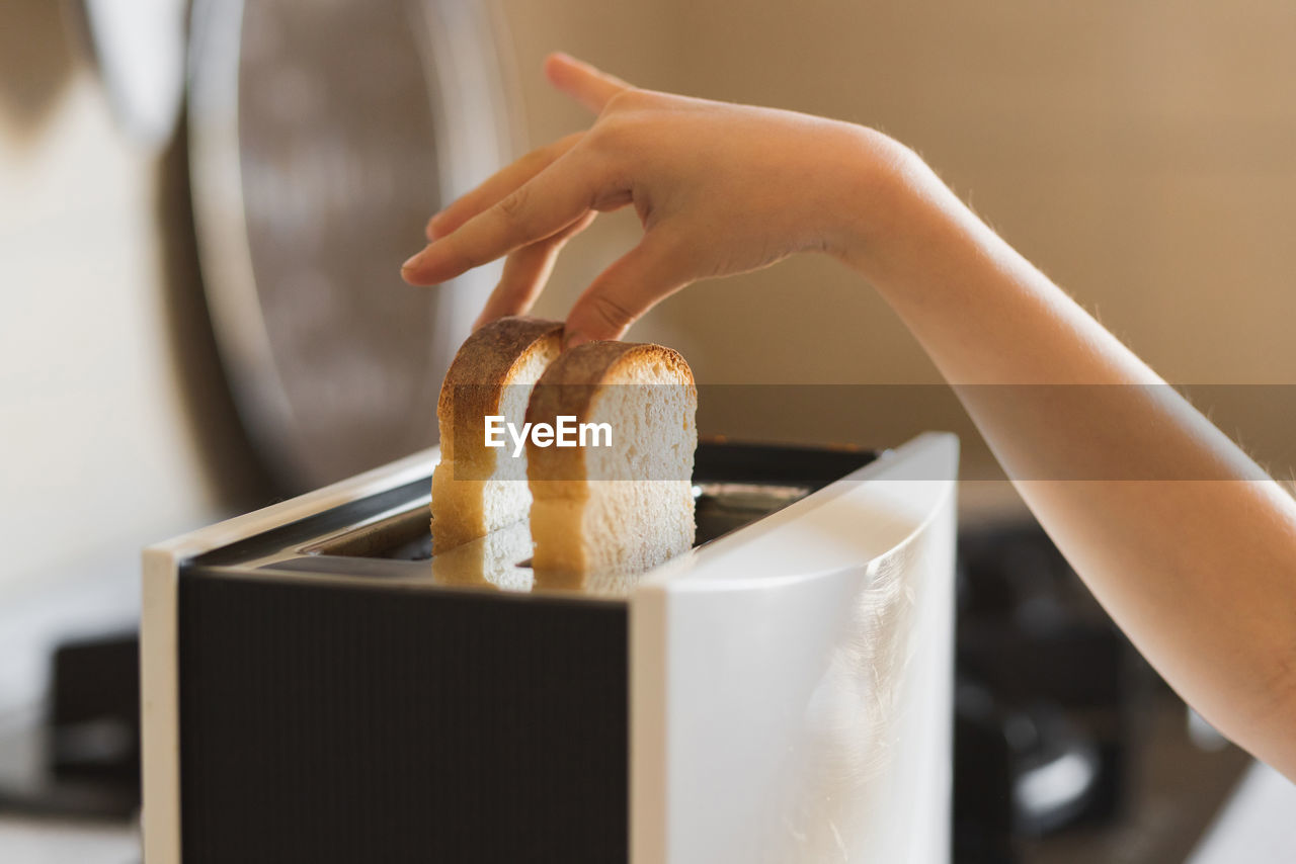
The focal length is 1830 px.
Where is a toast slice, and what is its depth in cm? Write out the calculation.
Location: (463, 415)
Opposite edges: (453, 546), (517, 317)
Apparent size = sqrt((517 - 453)**2 + (546 - 317)**2) = 238 px
Physical size ~ 8.0 cm
Depth = focal length * physical size / apparent size = 1830 * 8.0 / 238 = 61.5 cm
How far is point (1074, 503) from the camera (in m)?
0.670
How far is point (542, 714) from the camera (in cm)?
50.7
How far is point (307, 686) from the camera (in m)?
0.527
